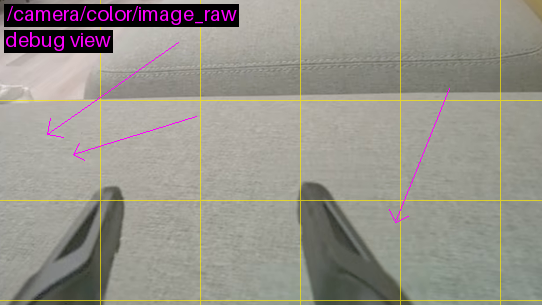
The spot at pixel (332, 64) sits 18.6 in from the camera.
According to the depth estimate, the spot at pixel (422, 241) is 6.7 in from the camera.
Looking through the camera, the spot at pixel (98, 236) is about 3.4 in away.
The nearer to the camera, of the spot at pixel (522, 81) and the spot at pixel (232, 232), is the spot at pixel (232, 232).
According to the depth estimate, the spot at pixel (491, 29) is 18.8 in from the camera.
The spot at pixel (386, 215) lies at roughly 7.3 in from the camera.
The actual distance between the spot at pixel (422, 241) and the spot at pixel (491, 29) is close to 15.0 in.
